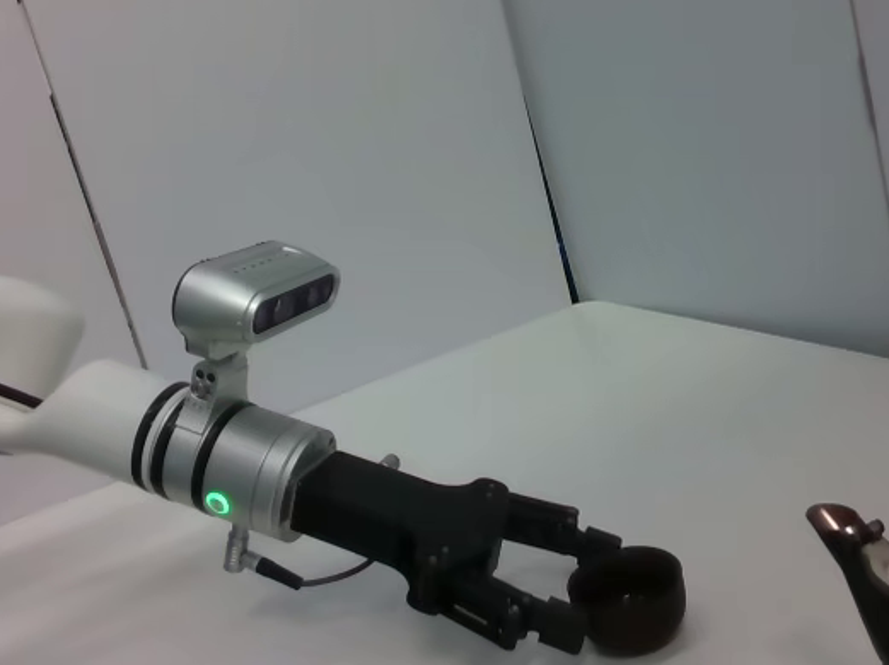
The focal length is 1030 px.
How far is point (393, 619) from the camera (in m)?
0.526
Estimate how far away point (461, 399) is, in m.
0.833
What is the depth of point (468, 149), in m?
0.972
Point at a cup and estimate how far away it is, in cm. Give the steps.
Pixel: (627, 601)
Edges: (581, 609), (684, 592)
Size in pixels = √((684 - 581)² + (609 - 592)²) = 104 px
True size ≈ 4.6 cm
Depth = focal length × true size / size in pixels = 1030 × 4.6 / 104 = 45.6 cm
